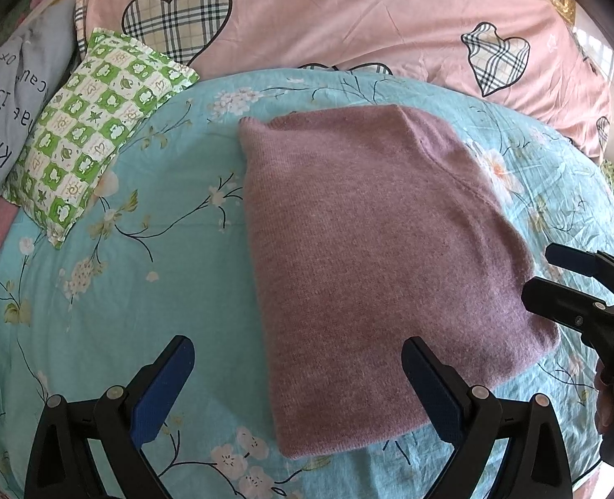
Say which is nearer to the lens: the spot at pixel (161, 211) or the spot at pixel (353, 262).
spot at pixel (353, 262)

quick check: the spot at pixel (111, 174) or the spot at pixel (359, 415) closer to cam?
spot at pixel (359, 415)

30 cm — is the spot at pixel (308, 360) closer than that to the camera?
yes

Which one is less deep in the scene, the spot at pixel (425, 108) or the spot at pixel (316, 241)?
spot at pixel (316, 241)

